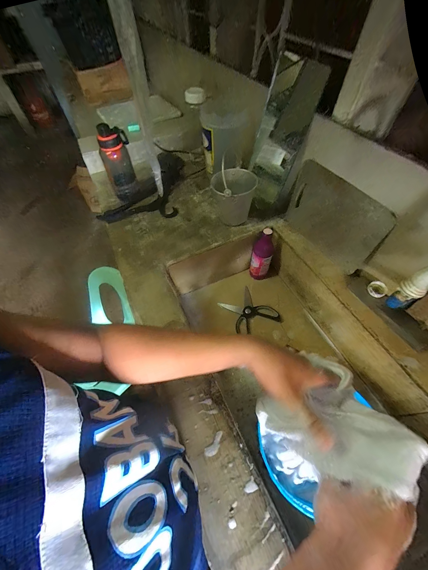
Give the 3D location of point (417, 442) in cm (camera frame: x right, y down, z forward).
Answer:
(21.6, 16.7, 23.8)

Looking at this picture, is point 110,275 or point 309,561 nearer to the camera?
point 309,561

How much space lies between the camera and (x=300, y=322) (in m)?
0.76

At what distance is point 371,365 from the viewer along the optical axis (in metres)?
0.58

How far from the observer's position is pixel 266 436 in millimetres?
452

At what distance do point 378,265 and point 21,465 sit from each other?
0.69 metres

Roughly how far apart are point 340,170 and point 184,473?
690mm

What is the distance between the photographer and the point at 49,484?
165mm

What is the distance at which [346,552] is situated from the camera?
0.711ft

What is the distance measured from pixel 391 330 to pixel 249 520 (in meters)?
0.47

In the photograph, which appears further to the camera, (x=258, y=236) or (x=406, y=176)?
(x=258, y=236)

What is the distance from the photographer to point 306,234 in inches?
27.28

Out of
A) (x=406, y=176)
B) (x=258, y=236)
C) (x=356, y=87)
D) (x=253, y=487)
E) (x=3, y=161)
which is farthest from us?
(x=258, y=236)

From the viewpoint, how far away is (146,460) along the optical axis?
0.26 metres

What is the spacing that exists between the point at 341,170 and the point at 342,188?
4.4 centimetres

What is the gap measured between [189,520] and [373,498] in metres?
0.21

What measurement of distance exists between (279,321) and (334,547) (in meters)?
0.53

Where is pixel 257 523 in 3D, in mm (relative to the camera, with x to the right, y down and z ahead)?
(67, 369, 348)

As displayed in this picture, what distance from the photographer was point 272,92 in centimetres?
66.3

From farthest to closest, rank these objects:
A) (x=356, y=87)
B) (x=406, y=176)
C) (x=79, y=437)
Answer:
1. (x=356, y=87)
2. (x=406, y=176)
3. (x=79, y=437)

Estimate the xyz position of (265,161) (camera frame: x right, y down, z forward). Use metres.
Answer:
(0.280, -0.677, 1.234)

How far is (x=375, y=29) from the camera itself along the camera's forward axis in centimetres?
40.6

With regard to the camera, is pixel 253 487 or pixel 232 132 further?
pixel 232 132
